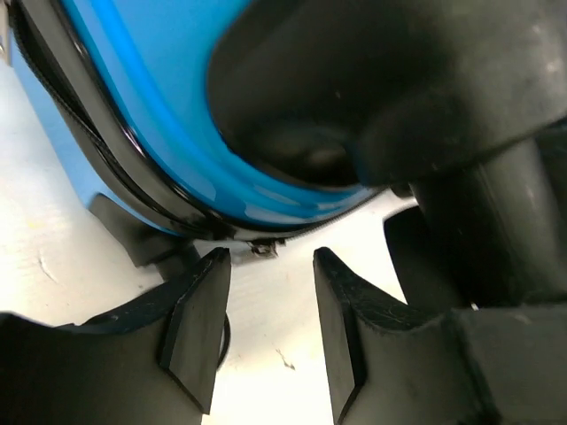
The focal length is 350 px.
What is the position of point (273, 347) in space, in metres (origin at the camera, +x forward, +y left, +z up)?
(0.265, 0.010, -0.100)

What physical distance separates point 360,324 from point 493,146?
1.67 inches

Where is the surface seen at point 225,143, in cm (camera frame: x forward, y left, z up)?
(9.6, 1.7, 2.0)

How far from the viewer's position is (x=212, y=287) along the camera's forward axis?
12.0cm

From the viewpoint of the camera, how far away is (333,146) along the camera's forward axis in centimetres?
8.6

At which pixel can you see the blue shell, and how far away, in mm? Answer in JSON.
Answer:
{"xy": [134, 80], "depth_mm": 88}

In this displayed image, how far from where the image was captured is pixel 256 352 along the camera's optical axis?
256 mm

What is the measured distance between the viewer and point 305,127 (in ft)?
0.264

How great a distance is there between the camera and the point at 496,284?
0.075m

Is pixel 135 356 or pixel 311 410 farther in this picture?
pixel 311 410

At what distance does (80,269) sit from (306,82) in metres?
0.186

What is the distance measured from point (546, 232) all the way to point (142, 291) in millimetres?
209

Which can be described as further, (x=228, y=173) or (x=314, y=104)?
(x=228, y=173)

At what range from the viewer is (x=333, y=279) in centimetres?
10.7

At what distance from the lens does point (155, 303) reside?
0.288 ft

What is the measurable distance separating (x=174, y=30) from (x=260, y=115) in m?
0.029

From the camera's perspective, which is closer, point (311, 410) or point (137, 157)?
point (137, 157)

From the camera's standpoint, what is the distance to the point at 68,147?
185mm
